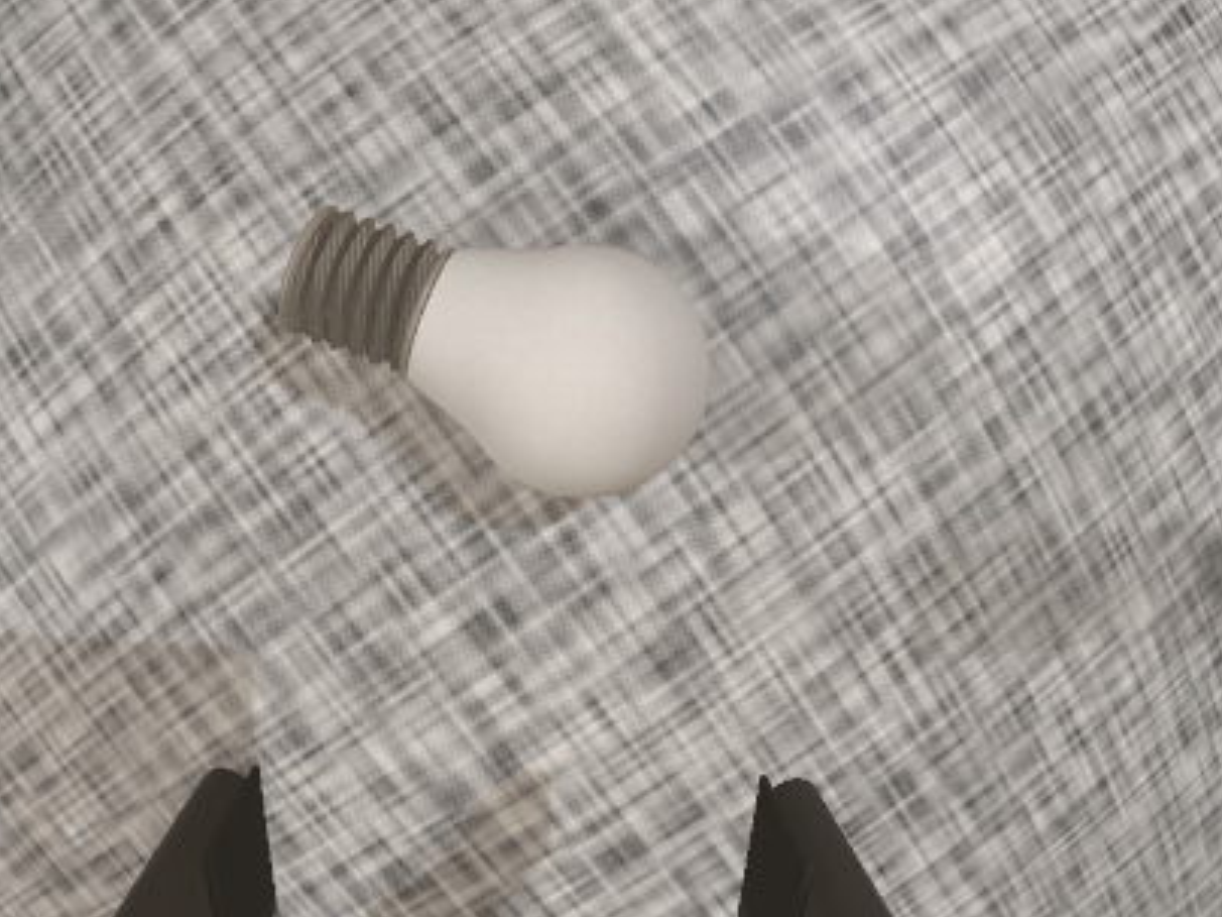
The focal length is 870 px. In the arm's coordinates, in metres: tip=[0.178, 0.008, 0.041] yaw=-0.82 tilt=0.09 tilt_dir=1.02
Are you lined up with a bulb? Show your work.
Bulb: at (515, 346)
Spot straight below the gripper: (519, 672)
Gap right in the picture ≈ -0.002 m
Gap up in the picture ≈ 0.067 m
Picture right, in the arm's axes = (cos(yaw), sin(yaw)) = (cos(-0.82), sin(-0.82)) = (0.682, -0.731)
Picture up, in the arm's axes = (-sin(yaw), cos(yaw)) = (0.731, 0.682)
Move = gap right * picture right + gap up * picture up = -0.002 * (0.682, -0.731) + 0.067 * (0.731, 0.682) = (0.048, 0.047) m
New position = tip + move = (0.178, 0.008) + (0.048, 0.047) = (0.226, 0.055) m
Length of the move = sqrt(0.048^2 + 0.047^2) = 0.067 m
Lined up (within 0.02 m)? 0.067 >= 0.02, so no
